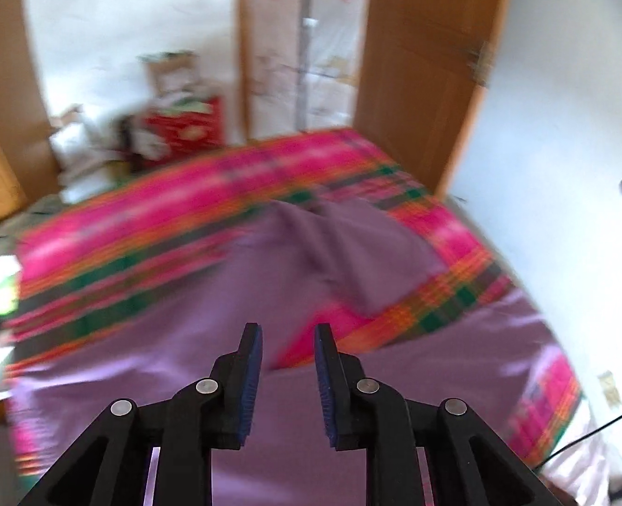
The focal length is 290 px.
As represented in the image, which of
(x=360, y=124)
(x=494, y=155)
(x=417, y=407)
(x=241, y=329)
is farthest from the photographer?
(x=360, y=124)

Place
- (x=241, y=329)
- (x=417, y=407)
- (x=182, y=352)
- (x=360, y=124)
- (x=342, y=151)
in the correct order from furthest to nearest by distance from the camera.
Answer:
(x=360, y=124)
(x=342, y=151)
(x=241, y=329)
(x=182, y=352)
(x=417, y=407)

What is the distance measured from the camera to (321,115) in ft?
6.061

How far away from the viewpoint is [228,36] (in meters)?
0.996

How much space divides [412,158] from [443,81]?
0.456m

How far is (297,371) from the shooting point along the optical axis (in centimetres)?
27.6

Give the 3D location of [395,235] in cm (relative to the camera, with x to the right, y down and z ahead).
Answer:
(11.6, -2.4, 38.3)

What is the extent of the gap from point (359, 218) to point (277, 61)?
1.514m

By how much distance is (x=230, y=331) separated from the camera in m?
0.284

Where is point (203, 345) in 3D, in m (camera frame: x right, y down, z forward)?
(-0.109, 0.094, 0.267)

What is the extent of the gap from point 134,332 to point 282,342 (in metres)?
0.174

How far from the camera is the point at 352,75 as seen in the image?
168.2 cm

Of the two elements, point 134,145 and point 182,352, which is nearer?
point 182,352

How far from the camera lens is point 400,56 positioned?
1.180 metres

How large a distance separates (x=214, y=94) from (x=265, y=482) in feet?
4.095

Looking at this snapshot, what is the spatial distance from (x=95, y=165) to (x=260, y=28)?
112.3cm

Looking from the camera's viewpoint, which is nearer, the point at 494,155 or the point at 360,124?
the point at 494,155

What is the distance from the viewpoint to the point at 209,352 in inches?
10.46

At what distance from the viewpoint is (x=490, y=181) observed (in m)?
1.222

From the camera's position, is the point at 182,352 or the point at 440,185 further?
the point at 440,185

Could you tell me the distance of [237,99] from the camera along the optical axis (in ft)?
4.170

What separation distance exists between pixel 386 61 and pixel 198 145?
1.118 metres

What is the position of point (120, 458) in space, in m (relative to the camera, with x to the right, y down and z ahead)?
(-0.043, 0.047, 0.042)
